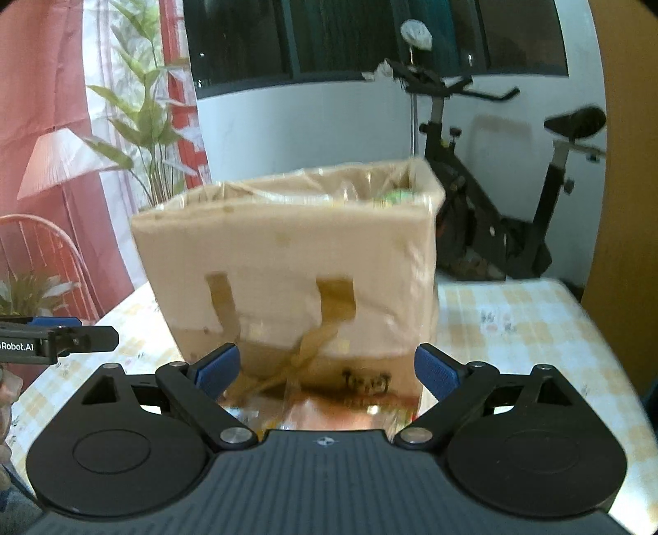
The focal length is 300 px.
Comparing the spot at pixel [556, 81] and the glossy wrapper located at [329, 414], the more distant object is the spot at pixel [556, 81].
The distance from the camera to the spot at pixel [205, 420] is 2.4 inches.
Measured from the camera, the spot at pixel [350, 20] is 50.1 inches away.
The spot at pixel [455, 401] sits 2.7 inches from the camera.
